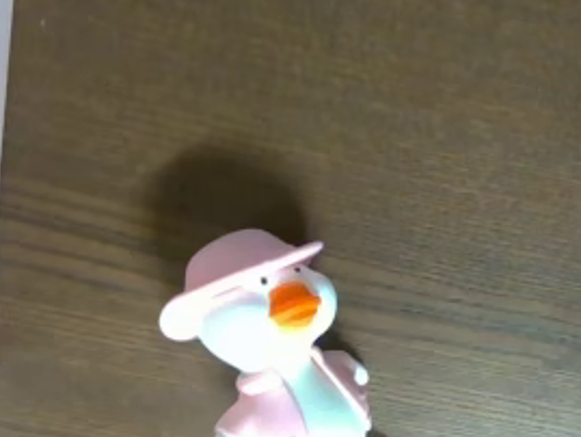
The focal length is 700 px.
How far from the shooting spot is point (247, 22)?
29.5cm

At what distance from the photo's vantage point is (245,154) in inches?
11.74

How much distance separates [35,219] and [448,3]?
0.629 ft

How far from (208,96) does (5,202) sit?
3.67 inches

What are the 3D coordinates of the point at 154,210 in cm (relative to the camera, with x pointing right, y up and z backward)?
(-5.5, 0.3, -30.2)

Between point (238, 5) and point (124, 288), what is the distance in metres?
0.126

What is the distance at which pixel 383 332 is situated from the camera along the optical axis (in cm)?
29.9

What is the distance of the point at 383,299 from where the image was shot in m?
0.298

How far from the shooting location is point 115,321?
0.306 meters

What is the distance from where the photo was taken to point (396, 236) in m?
0.296

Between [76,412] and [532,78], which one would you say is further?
[76,412]

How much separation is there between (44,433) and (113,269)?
0.255ft

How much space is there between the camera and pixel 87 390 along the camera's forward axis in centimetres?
30.9

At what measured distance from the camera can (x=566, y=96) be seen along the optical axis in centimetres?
28.7

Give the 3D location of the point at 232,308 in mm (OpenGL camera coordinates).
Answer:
(-19, -32, -250)

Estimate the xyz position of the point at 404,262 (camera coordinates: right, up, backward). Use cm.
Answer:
(4.9, -1.9, -29.6)

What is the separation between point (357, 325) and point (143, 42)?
0.145m

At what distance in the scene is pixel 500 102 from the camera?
28.9cm

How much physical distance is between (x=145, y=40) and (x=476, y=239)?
0.158 metres
